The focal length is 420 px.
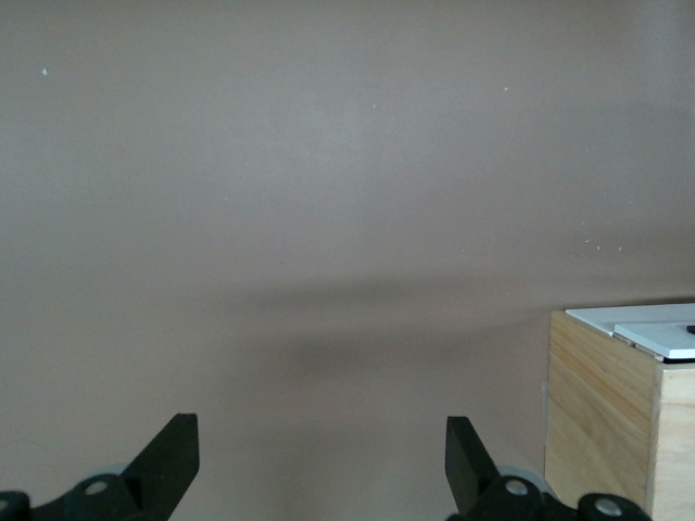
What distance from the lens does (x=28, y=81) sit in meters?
0.495

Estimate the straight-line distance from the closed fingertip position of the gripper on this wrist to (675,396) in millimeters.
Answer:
364

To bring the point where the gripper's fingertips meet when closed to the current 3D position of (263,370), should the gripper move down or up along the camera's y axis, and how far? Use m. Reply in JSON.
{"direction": "down", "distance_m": 0.079}

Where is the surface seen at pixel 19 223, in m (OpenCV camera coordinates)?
(-0.416, -0.053, 0.523)

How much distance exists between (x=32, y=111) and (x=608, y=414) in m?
0.742

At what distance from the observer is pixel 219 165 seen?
20.35 inches

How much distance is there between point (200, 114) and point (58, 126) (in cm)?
17.3

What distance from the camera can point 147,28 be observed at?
489 mm

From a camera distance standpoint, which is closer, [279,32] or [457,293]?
[279,32]

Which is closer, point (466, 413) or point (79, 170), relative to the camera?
point (79, 170)

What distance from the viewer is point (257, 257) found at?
1.763 ft

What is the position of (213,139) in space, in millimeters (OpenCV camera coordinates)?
(-168, -153, 512)

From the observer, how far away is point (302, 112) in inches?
20.04

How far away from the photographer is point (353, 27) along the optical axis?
1.624 feet

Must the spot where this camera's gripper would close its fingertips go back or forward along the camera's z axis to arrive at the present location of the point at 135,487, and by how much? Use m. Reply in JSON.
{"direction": "back", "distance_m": 0.051}

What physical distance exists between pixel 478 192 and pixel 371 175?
5.38 inches

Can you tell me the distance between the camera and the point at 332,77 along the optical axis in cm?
50.3

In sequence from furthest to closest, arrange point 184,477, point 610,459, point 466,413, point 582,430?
1. point 466,413
2. point 582,430
3. point 610,459
4. point 184,477

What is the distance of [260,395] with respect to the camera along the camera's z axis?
22.32 inches

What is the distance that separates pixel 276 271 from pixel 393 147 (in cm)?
21.5

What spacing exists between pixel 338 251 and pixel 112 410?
1.234 ft

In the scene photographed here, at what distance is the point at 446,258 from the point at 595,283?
20.5cm

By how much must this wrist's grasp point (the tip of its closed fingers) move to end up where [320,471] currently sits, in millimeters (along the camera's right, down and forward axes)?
(-32, 227, 422)

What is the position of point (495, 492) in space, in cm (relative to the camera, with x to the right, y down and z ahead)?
(3.6, 5.7, 10.4)

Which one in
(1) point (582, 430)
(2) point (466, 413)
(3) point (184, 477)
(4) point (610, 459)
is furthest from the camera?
(2) point (466, 413)

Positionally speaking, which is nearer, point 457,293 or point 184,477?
point 184,477

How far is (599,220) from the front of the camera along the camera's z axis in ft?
1.780
